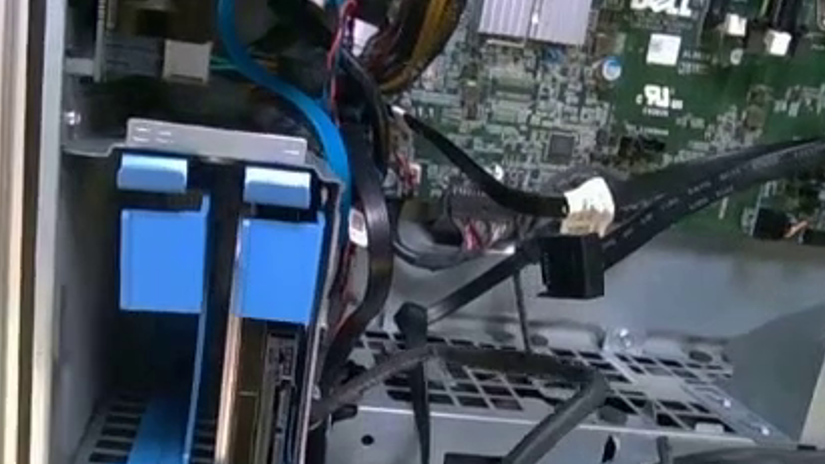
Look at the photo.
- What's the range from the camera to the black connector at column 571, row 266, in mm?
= 168
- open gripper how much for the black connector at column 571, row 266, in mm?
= 14
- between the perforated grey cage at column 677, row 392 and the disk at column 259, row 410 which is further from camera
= perforated grey cage
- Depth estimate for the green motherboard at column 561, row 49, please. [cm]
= 32.4
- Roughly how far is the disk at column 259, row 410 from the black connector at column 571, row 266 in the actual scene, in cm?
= 9.4
